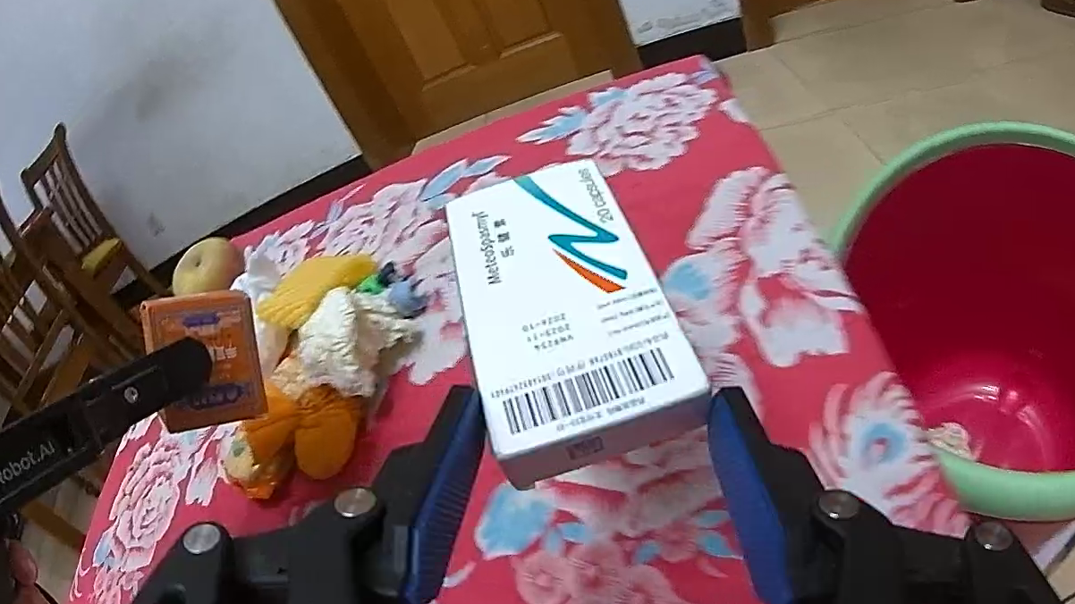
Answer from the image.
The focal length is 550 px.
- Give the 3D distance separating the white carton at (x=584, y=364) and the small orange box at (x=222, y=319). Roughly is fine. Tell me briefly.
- Best guess: 6 inches.
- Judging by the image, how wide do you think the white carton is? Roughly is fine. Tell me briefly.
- roughly 2 inches
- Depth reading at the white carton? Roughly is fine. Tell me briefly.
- Its depth is about 5 inches.
